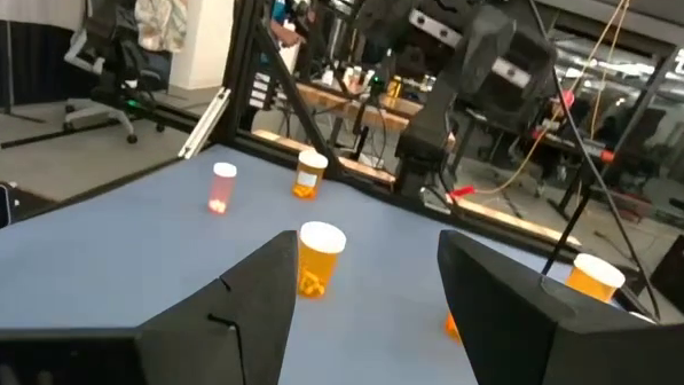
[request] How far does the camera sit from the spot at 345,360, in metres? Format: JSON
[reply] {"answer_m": 0.32}
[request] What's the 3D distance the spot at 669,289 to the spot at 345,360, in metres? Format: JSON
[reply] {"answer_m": 3.53}
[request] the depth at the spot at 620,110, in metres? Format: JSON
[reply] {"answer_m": 3.68}
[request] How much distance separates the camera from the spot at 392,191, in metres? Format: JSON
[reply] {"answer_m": 0.69}
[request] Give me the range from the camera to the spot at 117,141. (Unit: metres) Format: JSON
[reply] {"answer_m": 2.60}
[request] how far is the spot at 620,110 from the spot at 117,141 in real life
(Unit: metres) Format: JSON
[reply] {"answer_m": 4.51}
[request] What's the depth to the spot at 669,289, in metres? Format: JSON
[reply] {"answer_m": 2.79}
